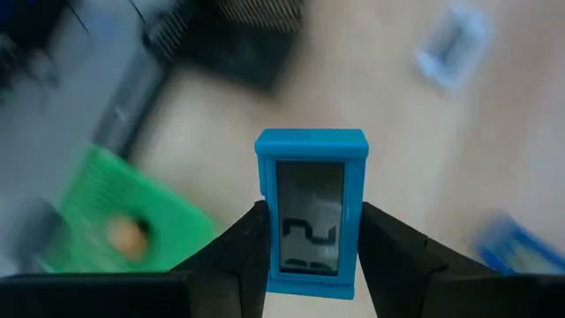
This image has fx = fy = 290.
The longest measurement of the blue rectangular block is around 6 centimeters.
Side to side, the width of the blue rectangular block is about 3 centimeters.
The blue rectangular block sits 9 centimeters from the camera.
